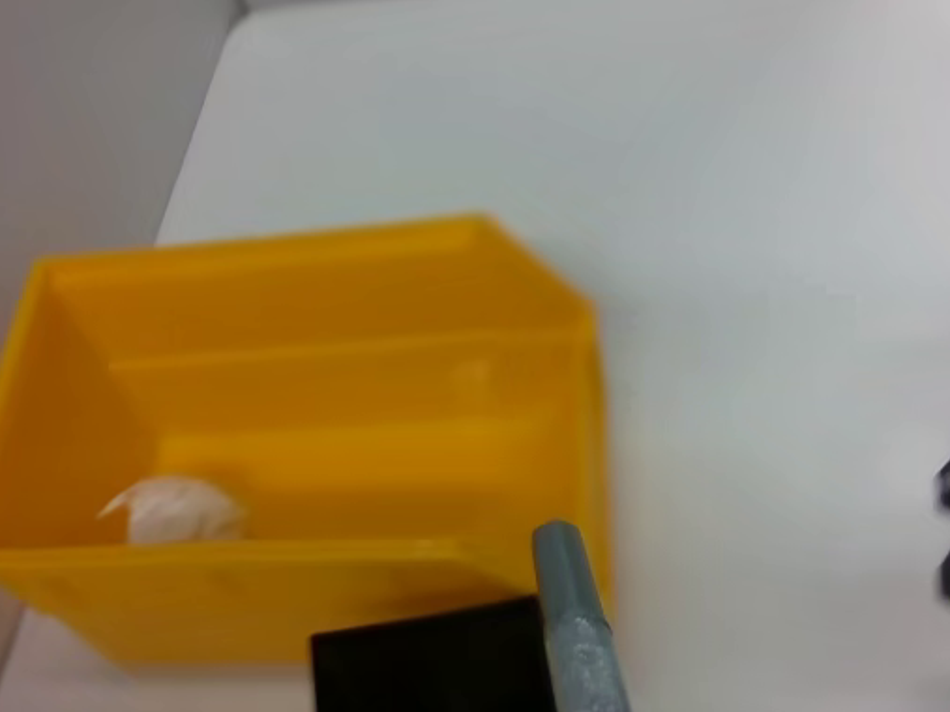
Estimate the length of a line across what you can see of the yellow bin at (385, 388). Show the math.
Physical size ≈ 16.5 cm
Edge pixels: (244, 242), (285, 660)
Apparent size = √((285 − 244)² + (660 − 242)²) = 420 px
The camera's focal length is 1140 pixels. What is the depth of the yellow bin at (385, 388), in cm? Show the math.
Distance from the camera = focal length × physical size / apparent size = 1140 × 16.5 / 420 = 44.8 cm
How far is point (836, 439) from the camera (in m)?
0.460
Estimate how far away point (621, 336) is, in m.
0.516
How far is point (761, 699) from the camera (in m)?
0.409
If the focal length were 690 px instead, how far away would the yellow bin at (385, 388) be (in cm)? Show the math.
Distance from the camera = focal length × physical size / apparent size = 690 × 16.5 / 420 = 27.1 cm
